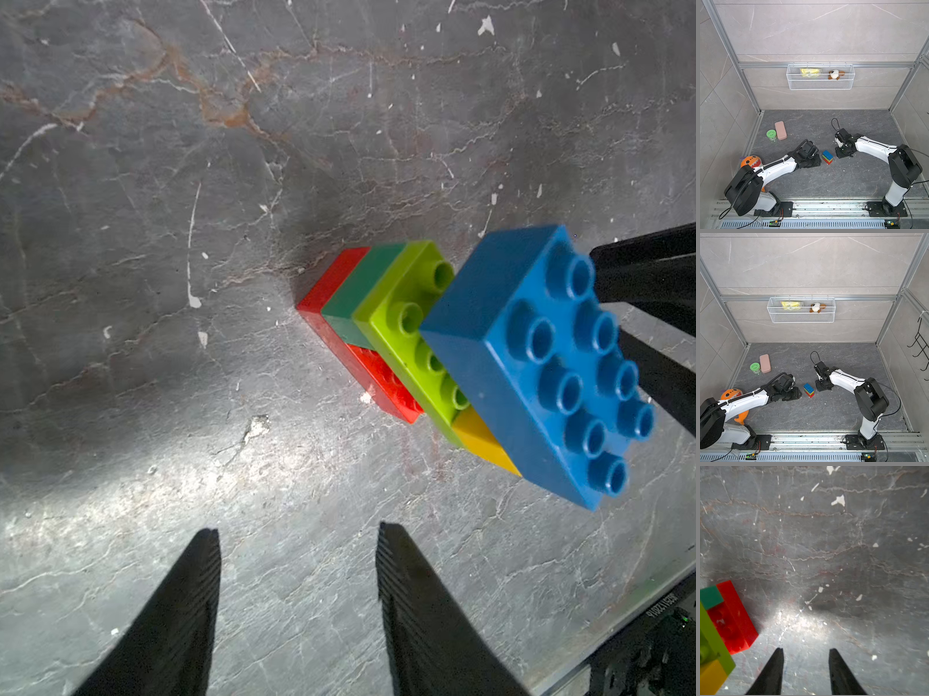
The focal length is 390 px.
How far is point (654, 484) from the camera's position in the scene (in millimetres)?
354

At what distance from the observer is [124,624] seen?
12.8 cm

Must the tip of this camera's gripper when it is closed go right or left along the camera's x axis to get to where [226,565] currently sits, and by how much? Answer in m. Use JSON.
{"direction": "left", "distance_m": 0.035}

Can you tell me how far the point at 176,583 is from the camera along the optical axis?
72 mm

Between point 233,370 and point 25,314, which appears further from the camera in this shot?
point 233,370

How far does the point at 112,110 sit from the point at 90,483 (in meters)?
0.108

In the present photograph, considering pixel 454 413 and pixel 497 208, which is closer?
pixel 454 413

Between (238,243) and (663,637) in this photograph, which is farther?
(663,637)

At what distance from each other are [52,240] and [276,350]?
79 mm

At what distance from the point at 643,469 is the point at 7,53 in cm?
43.3

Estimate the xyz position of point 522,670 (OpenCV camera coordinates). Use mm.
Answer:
(111, 197, 278)

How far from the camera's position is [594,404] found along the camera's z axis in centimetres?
10.5

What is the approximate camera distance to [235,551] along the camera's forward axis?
0.148 m

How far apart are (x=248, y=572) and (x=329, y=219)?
13.5 cm

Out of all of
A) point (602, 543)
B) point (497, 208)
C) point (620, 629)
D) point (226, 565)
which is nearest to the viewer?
point (226, 565)

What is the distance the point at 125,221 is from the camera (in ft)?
0.367

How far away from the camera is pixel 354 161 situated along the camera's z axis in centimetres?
15.5

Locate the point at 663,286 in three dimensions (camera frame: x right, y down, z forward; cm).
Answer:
(9.9, -1.9, 13.8)

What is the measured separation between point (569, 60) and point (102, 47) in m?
0.233

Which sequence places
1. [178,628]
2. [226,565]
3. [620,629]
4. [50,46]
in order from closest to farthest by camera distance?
[178,628], [50,46], [226,565], [620,629]

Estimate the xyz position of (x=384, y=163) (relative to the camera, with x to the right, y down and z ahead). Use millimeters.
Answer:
(14, -72, 164)

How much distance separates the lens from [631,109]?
264mm

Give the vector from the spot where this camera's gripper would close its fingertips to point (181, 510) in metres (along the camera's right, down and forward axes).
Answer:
(-0.048, 0.007, 0.038)

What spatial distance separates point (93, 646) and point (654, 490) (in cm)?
40.5

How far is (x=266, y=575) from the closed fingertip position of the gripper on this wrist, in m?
0.077

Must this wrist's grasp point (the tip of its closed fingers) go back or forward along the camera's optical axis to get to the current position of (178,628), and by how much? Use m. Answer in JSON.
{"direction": "back", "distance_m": 0.032}

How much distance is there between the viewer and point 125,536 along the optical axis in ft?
0.408
